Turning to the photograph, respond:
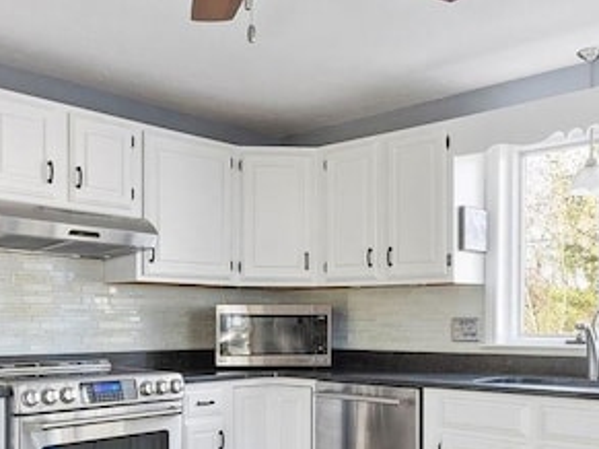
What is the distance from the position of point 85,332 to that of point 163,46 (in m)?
1.52

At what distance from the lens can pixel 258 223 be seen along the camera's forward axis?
14.4ft

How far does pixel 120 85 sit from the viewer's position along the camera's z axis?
4131 millimetres

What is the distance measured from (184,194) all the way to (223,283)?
540 mm

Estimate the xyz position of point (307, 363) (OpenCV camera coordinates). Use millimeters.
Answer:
(49, 791, 4229)

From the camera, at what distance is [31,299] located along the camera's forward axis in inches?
149

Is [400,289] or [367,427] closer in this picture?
[367,427]

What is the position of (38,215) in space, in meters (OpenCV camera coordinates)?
(-1.14, -0.03, 3.41)

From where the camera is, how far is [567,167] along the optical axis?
12.3ft

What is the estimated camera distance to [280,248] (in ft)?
14.3

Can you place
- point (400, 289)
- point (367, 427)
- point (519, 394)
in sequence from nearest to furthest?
point (519, 394) → point (367, 427) → point (400, 289)

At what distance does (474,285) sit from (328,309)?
88 centimetres

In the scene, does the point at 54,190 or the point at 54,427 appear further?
the point at 54,190

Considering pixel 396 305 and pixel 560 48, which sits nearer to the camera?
pixel 560 48

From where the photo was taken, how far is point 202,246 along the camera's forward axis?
165 inches

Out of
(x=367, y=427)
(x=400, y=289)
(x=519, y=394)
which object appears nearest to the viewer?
(x=519, y=394)

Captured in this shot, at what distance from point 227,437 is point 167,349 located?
0.77 metres

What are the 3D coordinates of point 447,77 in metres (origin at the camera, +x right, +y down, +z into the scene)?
(0.76, -0.74, 3.89)

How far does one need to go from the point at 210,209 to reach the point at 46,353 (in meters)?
1.16

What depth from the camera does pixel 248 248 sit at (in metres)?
4.37

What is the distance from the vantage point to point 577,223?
363 cm

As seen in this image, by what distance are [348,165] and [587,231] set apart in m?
1.33

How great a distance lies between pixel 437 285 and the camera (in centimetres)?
397
